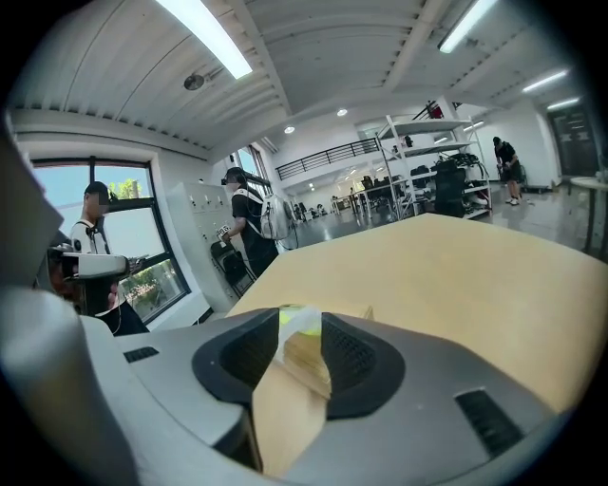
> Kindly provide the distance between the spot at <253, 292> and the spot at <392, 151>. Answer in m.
2.8 metres
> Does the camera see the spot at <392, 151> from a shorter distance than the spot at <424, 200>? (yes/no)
no
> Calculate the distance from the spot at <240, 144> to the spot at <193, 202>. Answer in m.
1.6 metres
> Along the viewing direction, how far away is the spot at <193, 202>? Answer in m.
1.5 metres
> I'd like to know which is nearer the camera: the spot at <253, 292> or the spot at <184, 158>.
the spot at <253, 292>
